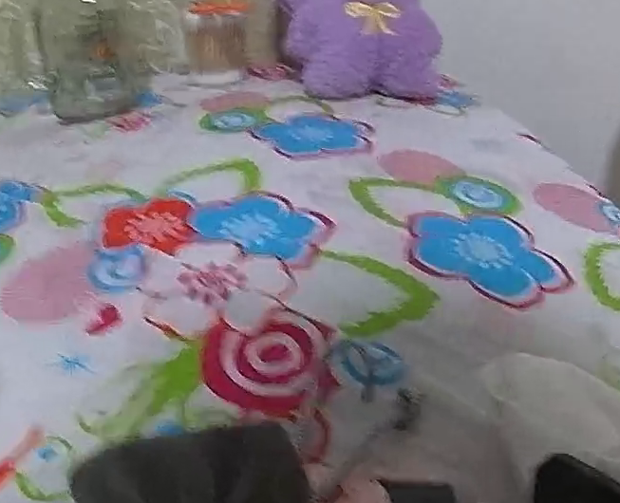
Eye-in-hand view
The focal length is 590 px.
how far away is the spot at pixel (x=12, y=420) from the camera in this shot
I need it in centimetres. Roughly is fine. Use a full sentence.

From the lens, the spot at pixel (x=12, y=420) is about 18 centimetres away.

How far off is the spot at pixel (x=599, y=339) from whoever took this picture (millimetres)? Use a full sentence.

The range from the camera to the spot at pixel (x=599, y=339) is 226 millimetres.

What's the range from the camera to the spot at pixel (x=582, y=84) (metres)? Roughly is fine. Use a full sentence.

From the viewpoint of this photo, the spot at pixel (x=582, y=84) is 0.68 metres away.

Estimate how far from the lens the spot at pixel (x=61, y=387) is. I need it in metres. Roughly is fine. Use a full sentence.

The camera sees the spot at pixel (x=61, y=387) at a depth of 0.19 metres.

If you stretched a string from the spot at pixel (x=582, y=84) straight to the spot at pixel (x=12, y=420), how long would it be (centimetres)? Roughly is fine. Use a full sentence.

Between the spot at pixel (x=582, y=84) and the spot at pixel (x=12, y=420), the distance is 74 centimetres.

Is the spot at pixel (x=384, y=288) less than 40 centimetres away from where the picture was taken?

Yep.

